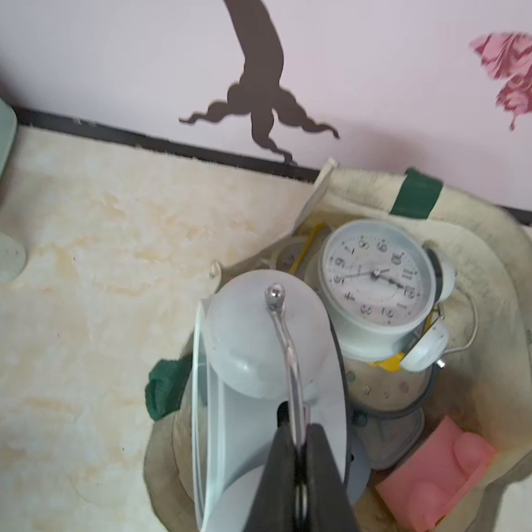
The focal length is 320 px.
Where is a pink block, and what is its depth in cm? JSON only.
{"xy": [434, 473], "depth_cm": 29.4}
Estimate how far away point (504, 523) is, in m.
0.369
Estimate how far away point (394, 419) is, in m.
0.321
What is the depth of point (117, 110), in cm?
50.7
